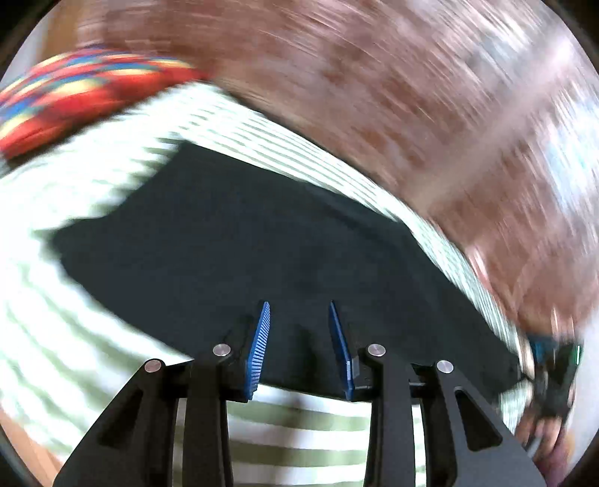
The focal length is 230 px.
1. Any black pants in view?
Yes.
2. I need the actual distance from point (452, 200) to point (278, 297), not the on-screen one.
~22.0 in.
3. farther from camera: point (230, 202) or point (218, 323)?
Point (230, 202).
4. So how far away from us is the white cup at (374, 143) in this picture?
I don't see the white cup anywhere in the frame.
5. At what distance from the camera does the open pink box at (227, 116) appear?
I can't see the open pink box here.
